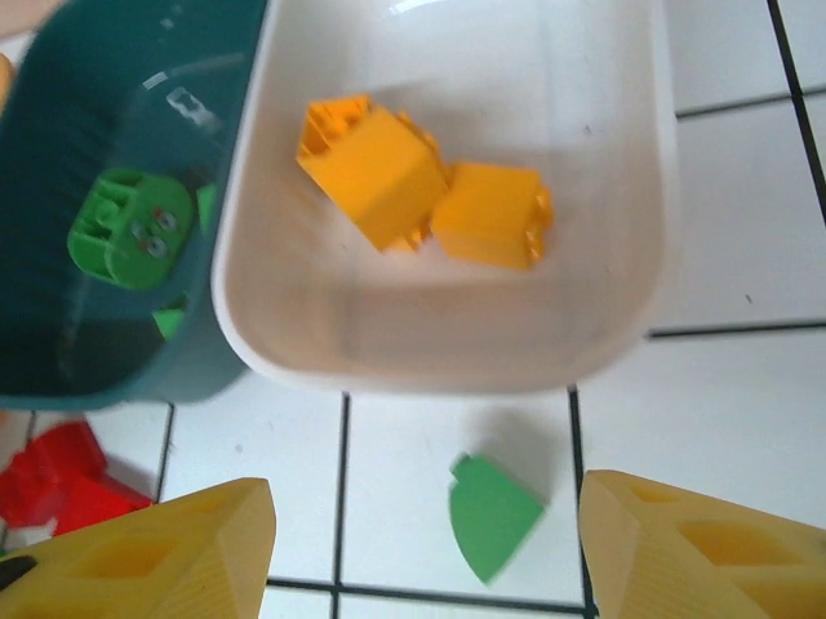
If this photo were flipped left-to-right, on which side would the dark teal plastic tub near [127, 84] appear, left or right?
right

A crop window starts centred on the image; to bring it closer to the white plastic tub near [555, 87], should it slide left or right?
right

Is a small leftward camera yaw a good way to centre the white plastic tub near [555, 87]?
no

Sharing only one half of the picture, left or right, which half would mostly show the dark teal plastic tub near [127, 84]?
left

